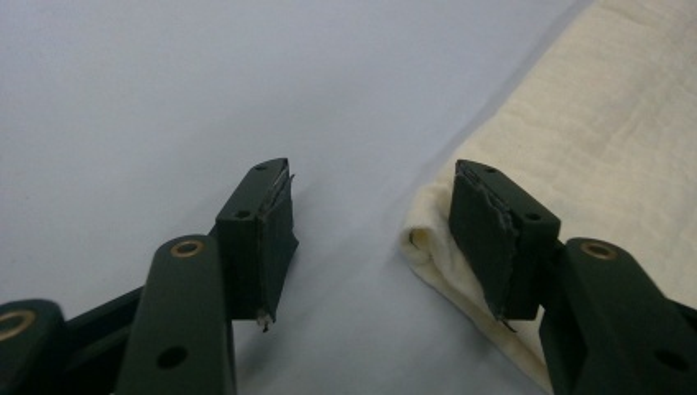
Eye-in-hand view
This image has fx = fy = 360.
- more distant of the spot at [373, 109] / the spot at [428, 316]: the spot at [373, 109]
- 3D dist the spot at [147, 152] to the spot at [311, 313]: 7.8 centimeters
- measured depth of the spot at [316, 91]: 13.7 centimeters
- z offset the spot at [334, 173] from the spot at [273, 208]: 4.0 centimeters
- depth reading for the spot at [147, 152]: 12.0 centimeters
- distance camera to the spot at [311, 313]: 9.9 centimeters
